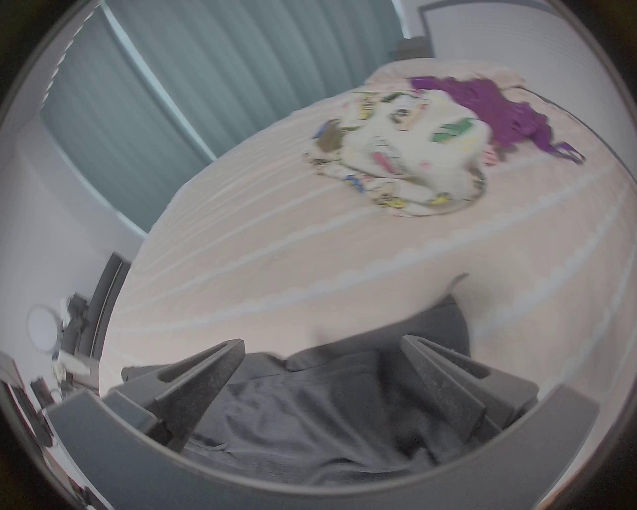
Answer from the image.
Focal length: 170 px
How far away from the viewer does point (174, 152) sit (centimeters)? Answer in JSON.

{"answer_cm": 109.7}

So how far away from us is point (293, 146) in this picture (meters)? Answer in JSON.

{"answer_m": 0.427}

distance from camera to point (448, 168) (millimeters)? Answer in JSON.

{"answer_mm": 111}

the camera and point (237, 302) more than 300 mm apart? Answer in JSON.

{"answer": false}

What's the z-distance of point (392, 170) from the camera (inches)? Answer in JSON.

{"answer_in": 6.4}

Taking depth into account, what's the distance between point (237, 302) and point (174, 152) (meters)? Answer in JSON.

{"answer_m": 1.770}

